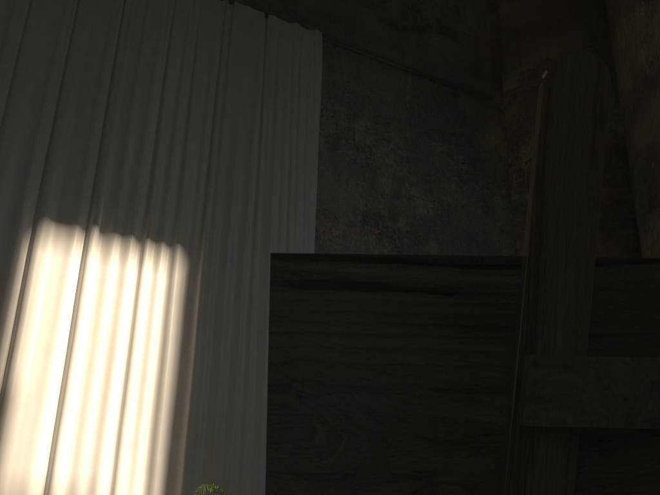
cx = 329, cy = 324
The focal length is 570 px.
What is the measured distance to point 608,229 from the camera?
9.63 meters

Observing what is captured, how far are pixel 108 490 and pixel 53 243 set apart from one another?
2979mm

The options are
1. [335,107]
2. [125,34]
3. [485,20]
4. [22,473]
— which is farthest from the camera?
[485,20]

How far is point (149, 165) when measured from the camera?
7588 mm

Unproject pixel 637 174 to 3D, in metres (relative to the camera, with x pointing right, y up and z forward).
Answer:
(4.59, 2.23, 8.45)

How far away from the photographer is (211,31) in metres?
8.47

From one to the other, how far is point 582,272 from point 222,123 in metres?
8.43

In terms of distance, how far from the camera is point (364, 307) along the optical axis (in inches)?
16.0

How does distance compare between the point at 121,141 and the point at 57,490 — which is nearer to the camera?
the point at 57,490

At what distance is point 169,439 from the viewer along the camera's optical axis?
6777 mm

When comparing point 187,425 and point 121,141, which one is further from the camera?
point 121,141

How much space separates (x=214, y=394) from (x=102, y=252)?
2233mm

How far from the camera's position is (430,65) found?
34.4 feet

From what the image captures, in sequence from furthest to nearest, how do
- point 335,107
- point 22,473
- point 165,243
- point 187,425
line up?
point 335,107 → point 165,243 → point 187,425 → point 22,473

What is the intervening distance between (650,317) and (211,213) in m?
7.74

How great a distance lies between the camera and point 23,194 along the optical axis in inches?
266

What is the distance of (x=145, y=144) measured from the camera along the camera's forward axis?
7551 mm

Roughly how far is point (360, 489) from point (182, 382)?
6.88 m

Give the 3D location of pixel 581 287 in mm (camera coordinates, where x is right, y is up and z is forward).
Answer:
(173, 25, 390)

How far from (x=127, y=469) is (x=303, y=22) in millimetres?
7593

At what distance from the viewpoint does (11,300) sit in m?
6.44

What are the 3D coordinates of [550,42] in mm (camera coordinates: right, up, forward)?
(4260, 5439, 10930)

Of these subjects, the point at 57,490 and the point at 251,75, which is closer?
the point at 57,490
